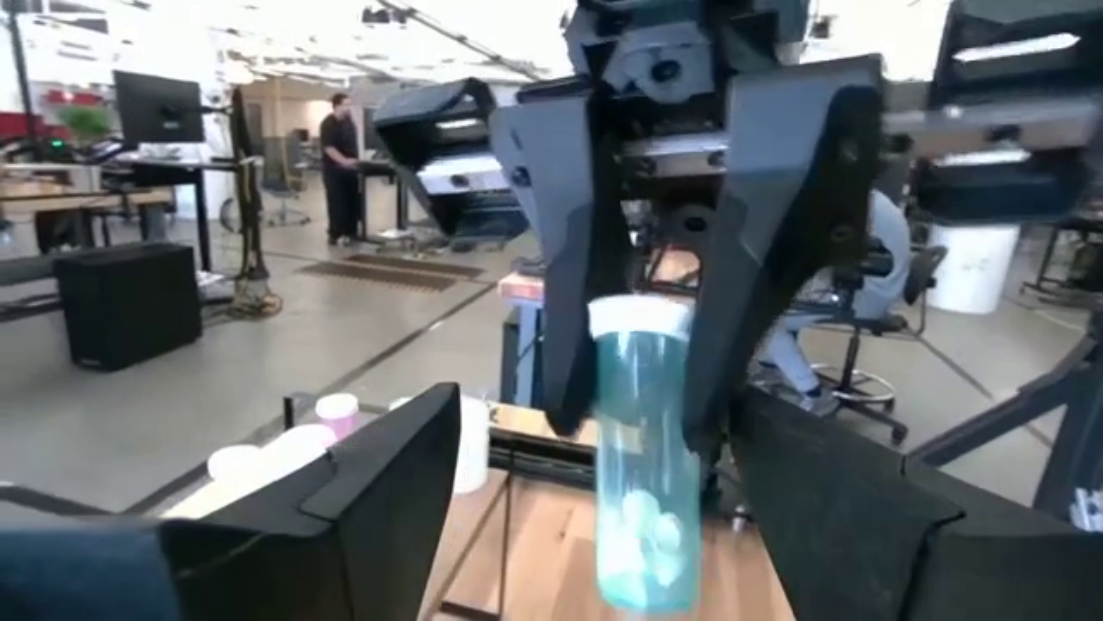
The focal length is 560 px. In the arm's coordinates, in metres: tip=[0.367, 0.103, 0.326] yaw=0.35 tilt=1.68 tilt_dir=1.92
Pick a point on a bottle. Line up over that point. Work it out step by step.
Bottle: at (648, 468)
Spot straight below the gripper: below the image
Error right in the image ≈ 0.010 m
Error up in the image ≈ 0.001 m
Image right, in the arm's axes = (cos(yaw), sin(yaw)) = (cos(0.35), sin(0.35)) = (0.939, 0.343)
Image up, in the arm's axes = (-sin(yaw), cos(yaw)) = (-0.343, 0.939)
Move = error right × image right + error up × image up = 0.010 × (0.939, 0.343) + 0.001 × (-0.343, 0.939) = (0.009, 0.004) m
Goal = tip + move = (0.367, 0.103) + (0.009, 0.004) = (0.376, 0.107) m
Distance to move = √(0.009² + 0.004²) = 0.010 m
Lined up already (within 0.02 m)? 0.010 < 0.02, so yes
